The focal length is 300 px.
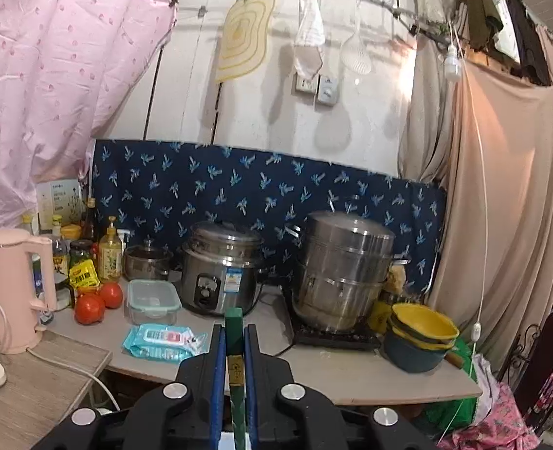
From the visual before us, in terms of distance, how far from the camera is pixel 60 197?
844 millimetres

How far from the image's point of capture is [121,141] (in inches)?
40.05

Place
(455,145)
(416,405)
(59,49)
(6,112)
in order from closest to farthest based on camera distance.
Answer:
(6,112) → (59,49) → (416,405) → (455,145)

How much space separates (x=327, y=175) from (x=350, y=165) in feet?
0.33

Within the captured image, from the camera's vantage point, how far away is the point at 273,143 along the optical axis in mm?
1184

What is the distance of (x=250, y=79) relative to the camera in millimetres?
1134

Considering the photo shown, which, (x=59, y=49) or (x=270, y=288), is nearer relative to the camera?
(x=59, y=49)

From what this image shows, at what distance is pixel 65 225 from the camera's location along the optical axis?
2.860 feet

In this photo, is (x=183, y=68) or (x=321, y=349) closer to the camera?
(x=321, y=349)

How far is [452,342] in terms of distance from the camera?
2.389 ft

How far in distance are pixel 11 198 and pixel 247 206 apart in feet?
2.62

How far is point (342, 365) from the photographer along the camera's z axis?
0.74 m

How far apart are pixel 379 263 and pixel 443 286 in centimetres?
52.6

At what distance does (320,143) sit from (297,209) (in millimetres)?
313

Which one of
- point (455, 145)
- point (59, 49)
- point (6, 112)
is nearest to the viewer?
point (6, 112)

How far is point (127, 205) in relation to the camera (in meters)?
1.09

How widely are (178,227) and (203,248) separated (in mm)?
324

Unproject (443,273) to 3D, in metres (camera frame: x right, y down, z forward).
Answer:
(0.694, 0.179, 1.082)

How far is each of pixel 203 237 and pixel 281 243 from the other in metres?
0.38

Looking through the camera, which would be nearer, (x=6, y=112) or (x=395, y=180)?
(x=6, y=112)

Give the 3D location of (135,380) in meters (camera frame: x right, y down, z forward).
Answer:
(-0.337, 0.376, 0.598)

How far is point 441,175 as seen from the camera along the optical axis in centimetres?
115.2

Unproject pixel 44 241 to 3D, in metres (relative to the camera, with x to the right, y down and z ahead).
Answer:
(-0.432, 0.021, 0.439)
